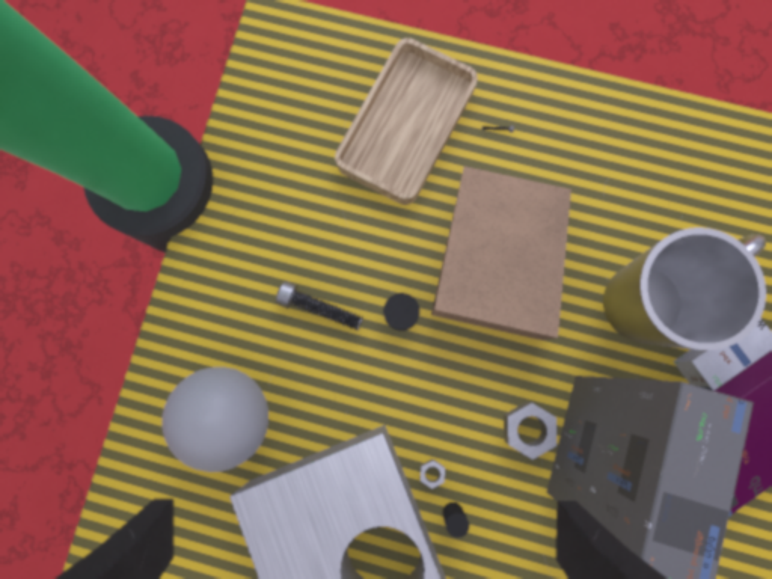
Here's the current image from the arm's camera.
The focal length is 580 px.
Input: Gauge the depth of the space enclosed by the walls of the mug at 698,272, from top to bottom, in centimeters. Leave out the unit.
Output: 8
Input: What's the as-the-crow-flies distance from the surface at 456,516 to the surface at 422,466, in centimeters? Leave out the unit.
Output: 4
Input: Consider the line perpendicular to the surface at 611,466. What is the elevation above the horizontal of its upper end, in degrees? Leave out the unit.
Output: 0
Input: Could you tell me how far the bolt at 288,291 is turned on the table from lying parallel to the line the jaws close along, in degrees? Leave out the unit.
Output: 21
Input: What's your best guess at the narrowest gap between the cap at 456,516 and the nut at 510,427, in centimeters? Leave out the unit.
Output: 5
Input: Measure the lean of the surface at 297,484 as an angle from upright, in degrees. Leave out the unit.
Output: 90
